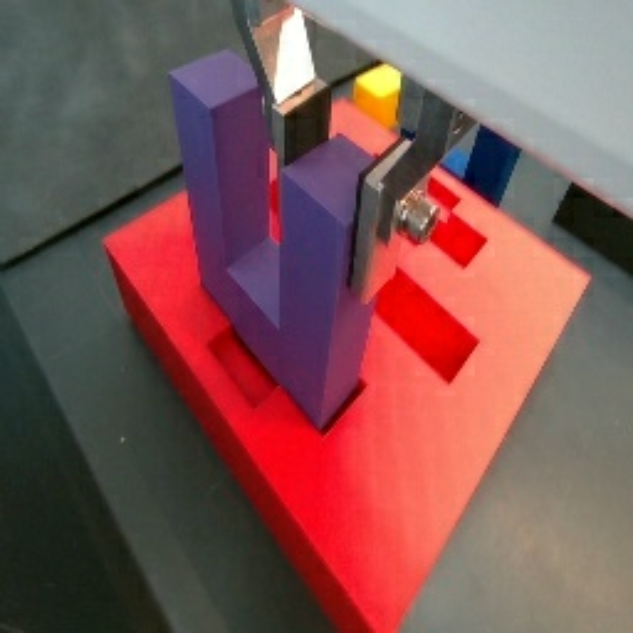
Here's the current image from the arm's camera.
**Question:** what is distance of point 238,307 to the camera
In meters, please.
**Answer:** 0.206 meters

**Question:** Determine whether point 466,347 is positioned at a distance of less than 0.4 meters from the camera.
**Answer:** yes

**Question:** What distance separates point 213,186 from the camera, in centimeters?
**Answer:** 17.5 centimeters

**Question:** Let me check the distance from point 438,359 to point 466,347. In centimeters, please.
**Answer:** 2.4 centimeters

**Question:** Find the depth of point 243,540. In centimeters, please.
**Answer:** 21.2 centimeters

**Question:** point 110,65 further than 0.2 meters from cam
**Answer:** yes

